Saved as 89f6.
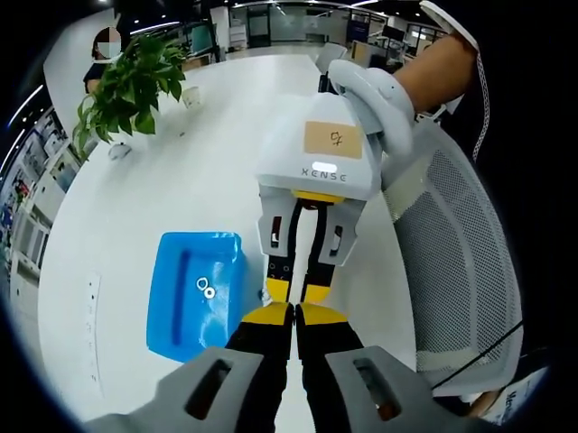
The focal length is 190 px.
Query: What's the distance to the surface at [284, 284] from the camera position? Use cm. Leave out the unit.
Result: 16.2
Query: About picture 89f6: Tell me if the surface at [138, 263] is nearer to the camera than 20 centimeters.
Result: No
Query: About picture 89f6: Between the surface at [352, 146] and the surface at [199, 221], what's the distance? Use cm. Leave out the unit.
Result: 29.0
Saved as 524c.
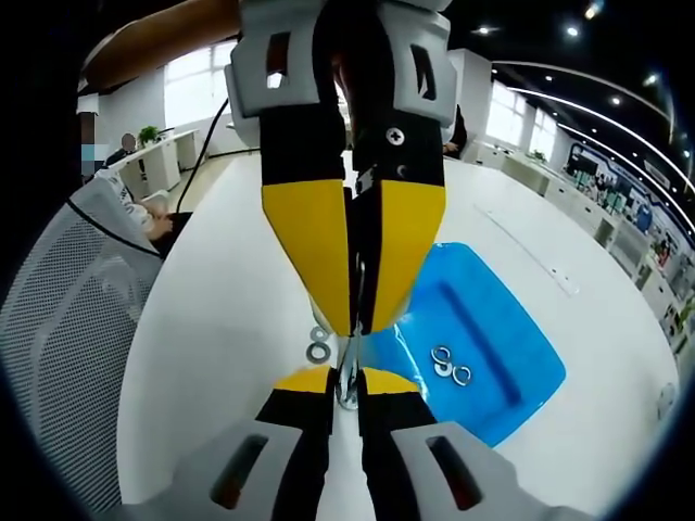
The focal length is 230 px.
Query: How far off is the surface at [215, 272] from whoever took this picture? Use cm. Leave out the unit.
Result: 23.2
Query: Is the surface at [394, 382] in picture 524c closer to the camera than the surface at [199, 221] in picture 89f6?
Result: Yes
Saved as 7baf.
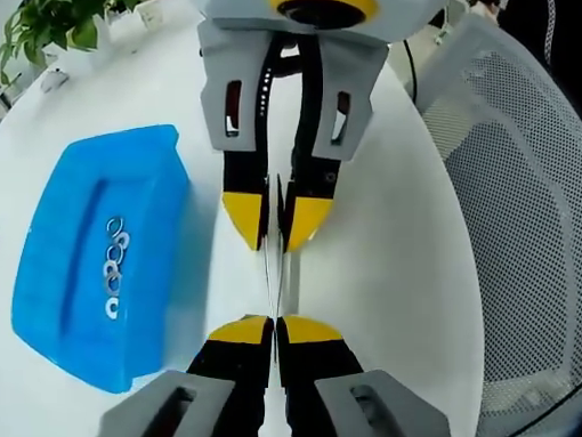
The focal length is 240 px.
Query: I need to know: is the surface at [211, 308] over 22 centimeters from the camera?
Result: No
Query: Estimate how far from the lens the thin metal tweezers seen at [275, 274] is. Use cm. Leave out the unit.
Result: 15.4
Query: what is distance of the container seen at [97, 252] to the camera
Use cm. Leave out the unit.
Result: 14.8
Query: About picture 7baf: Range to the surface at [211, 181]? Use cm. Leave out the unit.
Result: 18.5
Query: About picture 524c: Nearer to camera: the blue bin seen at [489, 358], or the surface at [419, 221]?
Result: surface at [419, 221]
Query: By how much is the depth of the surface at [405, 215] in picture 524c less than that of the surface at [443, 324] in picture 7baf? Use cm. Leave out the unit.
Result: 7.6
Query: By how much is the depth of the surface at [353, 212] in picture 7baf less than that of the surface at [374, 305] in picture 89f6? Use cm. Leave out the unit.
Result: 4.9
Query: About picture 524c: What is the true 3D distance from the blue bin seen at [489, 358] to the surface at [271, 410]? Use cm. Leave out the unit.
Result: 18.5
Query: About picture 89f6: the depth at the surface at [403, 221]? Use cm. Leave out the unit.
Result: 35.3
